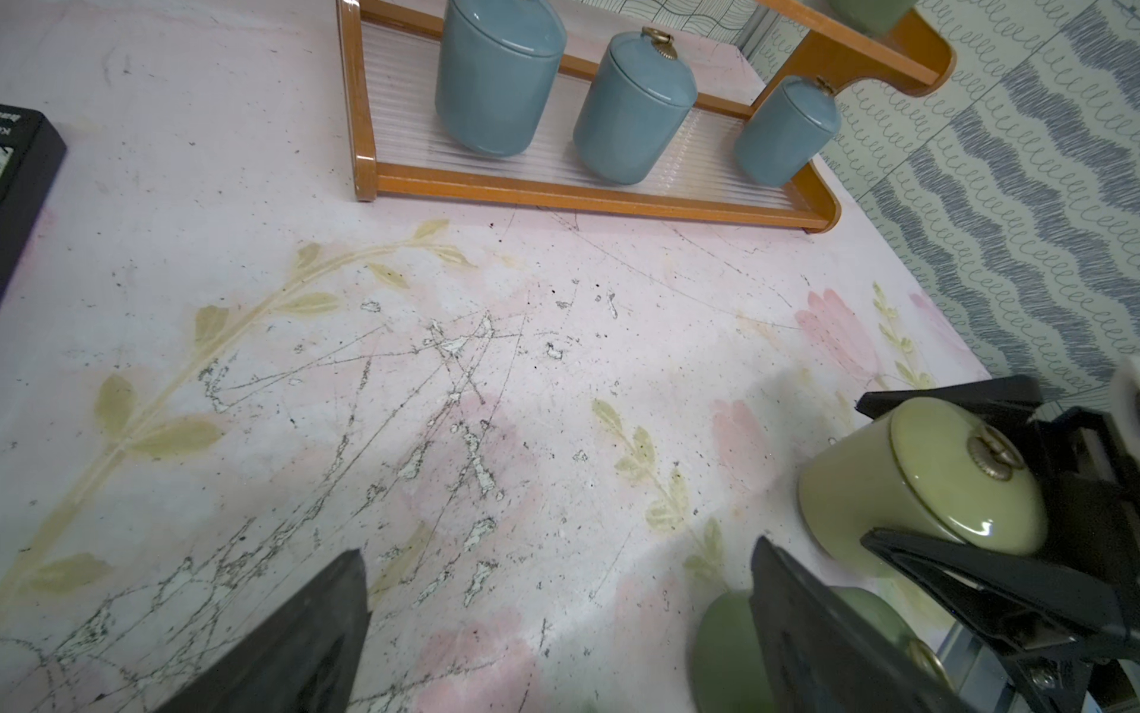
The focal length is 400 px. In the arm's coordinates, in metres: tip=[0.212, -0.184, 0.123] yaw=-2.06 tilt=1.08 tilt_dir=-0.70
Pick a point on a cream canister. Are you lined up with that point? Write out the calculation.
Cream canister: at (914, 487)
Where the gripper would land, going straight down: (471, 597)
Error right in the image ~ 0.202 m
Error up in the image ~ 0.045 m
Image right, in the arm's axes = (cos(yaw), sin(yaw)) = (cos(-2.06), sin(-2.06)) = (-0.470, -0.883)
Image up, in the arm's axes = (-sin(yaw), cos(yaw)) = (0.883, -0.470)
Move = error right * image right + error up * image up = 0.202 * (-0.470, -0.883) + 0.045 * (0.883, -0.470) = (-0.055, -0.200) m
New position = tip + move = (0.212, -0.184) + (-0.055, -0.200) = (0.157, -0.384) m
Length of the move = sqrt((-0.055)**2 + (-0.200)**2) = 0.207 m
Lined up (within 0.02 m)? 0.207 >= 0.02, so no
